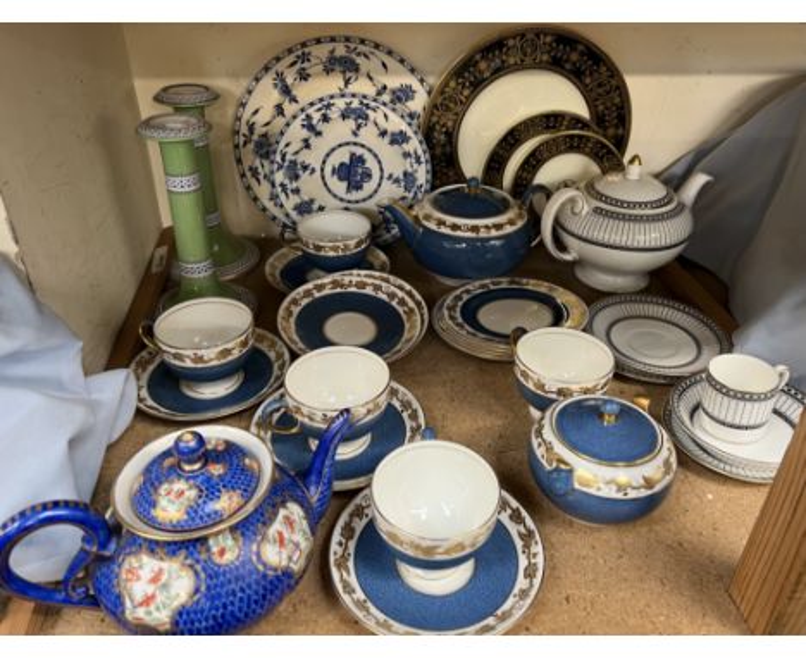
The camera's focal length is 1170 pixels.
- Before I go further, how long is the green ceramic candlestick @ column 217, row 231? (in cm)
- about 22 centimeters
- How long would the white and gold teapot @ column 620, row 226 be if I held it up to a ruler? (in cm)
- about 18 centimeters
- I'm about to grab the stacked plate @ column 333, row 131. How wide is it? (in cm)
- about 23 centimeters
